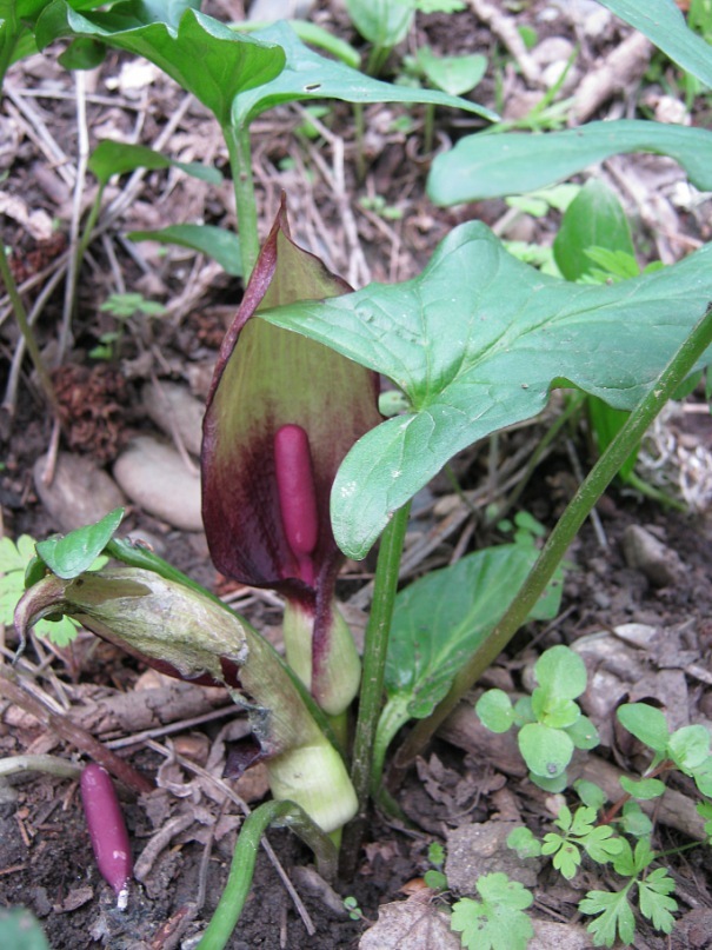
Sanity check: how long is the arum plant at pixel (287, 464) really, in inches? 7.1 in
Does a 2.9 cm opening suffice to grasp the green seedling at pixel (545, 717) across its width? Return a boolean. false
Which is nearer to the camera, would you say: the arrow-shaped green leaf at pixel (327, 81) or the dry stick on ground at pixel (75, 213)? the arrow-shaped green leaf
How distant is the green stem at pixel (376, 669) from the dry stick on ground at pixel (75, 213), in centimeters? 30.4 cm
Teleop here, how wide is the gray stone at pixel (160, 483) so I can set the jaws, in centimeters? 3.0 cm
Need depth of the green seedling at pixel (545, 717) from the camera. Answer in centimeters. 44.6 cm
